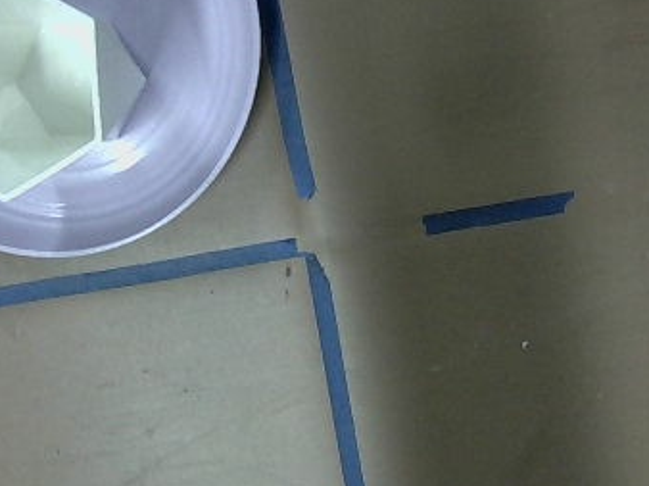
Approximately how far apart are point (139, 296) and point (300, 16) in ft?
0.53

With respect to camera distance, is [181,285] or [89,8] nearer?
[89,8]

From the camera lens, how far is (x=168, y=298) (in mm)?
452

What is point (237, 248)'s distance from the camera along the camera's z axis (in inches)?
17.54

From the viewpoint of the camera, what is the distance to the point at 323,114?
43.1 centimetres

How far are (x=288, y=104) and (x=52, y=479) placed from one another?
23.4cm

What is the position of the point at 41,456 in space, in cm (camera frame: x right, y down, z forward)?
(-14.9, 11.2, 47.0)

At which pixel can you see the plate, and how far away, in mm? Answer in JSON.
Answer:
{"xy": [177, 125], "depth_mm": 429}

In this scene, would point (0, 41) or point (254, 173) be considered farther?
point (254, 173)

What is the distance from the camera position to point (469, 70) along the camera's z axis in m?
0.42

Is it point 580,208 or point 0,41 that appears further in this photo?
point 580,208

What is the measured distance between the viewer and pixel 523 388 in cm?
45.5

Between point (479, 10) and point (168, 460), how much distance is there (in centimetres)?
27.7

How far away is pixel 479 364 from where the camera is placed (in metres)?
0.45

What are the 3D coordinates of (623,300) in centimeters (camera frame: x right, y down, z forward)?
(15.0, 2.9, 44.5)

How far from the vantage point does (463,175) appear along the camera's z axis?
17.14 inches

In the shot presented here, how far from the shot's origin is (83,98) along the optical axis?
1.406 ft

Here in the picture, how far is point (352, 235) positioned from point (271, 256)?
0.04 metres
